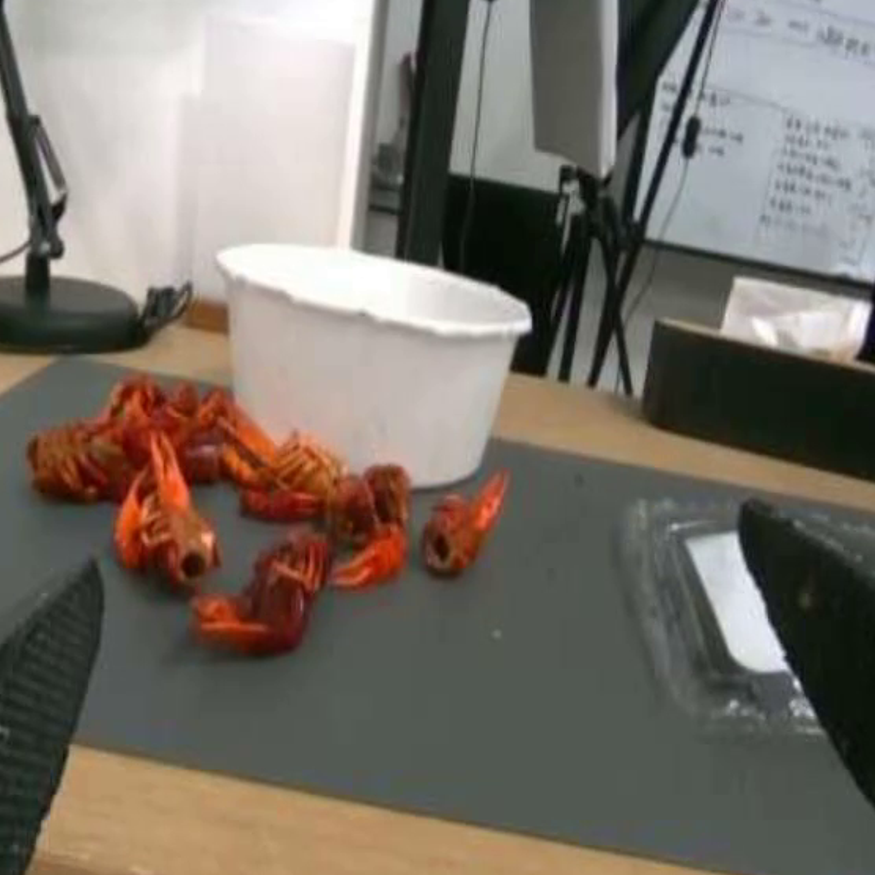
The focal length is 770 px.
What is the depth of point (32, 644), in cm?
9.7
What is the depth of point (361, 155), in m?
0.846
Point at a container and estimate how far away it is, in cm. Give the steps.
Position in the image: (376, 356)
Endpoints: (230, 322), (499, 399)
Size in the image = √((499 - 230)² + (399 - 322)²) = 280 px
Actual size ≈ 18.5 cm
Depth = focal length × actual size / size in the image = 770 × 18.5 / 280 = 50.9 cm
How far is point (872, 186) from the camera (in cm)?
240.3
